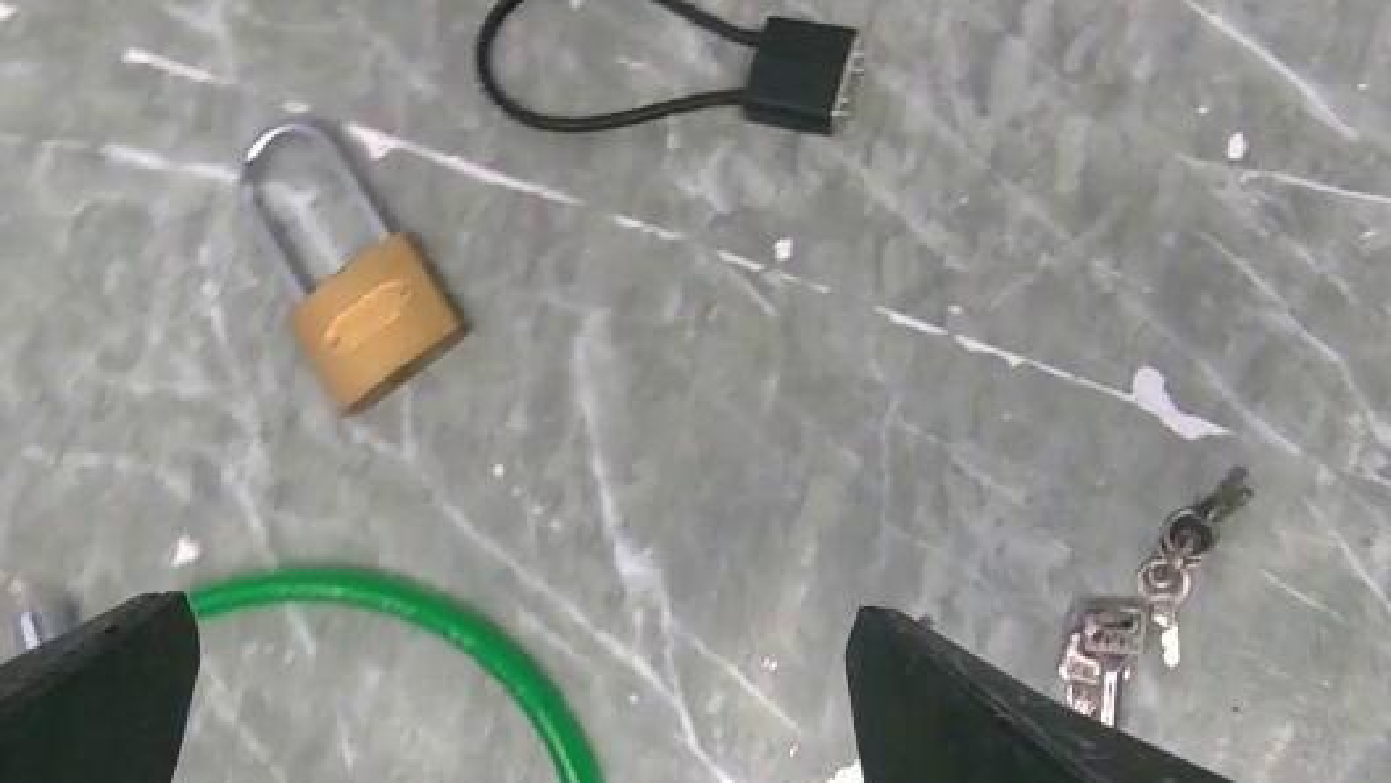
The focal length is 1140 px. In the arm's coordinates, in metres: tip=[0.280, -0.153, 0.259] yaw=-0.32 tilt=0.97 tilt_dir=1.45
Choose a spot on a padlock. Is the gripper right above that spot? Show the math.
Padlock: at (378, 325)
Going straight down, the gripper lands at: (757, 586)
Error right in the image ≈ -0.136 m
Error up in the image ≈ 0.094 m
Image right, in the arm's axes = (cos(yaw), sin(yaw)) = (cos(-0.32), sin(-0.32)) = (0.949, -0.315)
Image up, in the arm's axes = (-sin(yaw), cos(yaw)) = (0.315, 0.949)
Move = error right × image right + error up × image up = -0.136 × (0.949, -0.315) + 0.094 × (0.315, 0.949) = (-0.099, 0.132) m
Target = tip + move = (0.280, -0.153) + (-0.099, 0.132) = (0.181, -0.021) m
Length of the move = √((-0.099)² + 0.132²) = 0.165 m
Lined up (within 0.02 m)? 0.165 ≥ 0.02, so no
